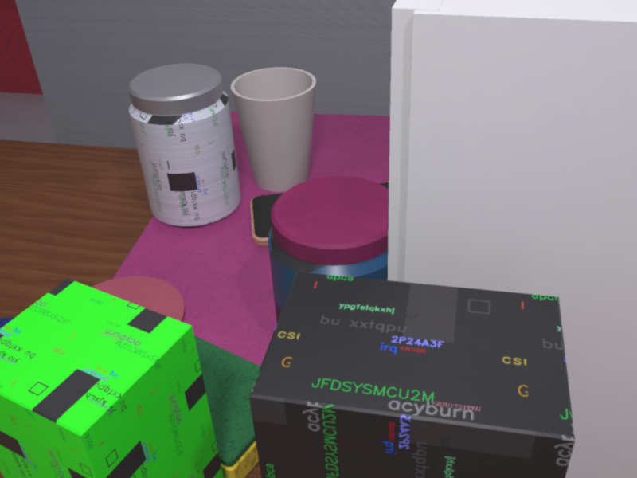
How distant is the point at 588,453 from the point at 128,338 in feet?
0.740

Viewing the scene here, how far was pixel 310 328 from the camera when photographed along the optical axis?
0.240 metres

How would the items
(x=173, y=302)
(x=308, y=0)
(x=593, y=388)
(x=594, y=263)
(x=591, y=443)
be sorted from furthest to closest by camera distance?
(x=308, y=0) > (x=173, y=302) > (x=591, y=443) > (x=593, y=388) > (x=594, y=263)

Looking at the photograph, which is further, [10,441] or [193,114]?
[193,114]

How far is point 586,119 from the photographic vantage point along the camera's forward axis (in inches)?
9.44

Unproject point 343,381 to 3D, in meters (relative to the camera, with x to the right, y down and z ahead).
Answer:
(0.008, 0.046, 0.219)

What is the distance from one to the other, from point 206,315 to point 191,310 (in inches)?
0.53

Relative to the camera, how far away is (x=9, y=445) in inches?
11.43

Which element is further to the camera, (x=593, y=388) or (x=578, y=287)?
(x=593, y=388)

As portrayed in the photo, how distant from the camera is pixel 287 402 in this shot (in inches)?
8.44

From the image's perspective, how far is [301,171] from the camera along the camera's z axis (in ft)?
2.011

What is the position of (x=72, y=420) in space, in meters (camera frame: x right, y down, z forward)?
(-0.090, 0.066, 0.251)

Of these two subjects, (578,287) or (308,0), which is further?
(308,0)

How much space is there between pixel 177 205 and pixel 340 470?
36.5 centimetres

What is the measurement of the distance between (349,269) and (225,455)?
119 mm

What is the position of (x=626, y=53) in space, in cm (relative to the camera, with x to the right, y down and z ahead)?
(10.1, -6.1, 22.4)

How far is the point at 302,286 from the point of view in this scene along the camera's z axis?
259 millimetres

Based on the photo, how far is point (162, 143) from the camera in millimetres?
524

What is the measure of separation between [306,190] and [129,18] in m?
0.645

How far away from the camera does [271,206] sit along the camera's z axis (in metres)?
0.583

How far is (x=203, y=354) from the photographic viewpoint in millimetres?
418

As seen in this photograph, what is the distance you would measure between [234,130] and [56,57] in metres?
0.440

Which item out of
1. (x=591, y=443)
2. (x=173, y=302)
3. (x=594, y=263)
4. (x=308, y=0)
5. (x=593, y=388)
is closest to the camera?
(x=594, y=263)
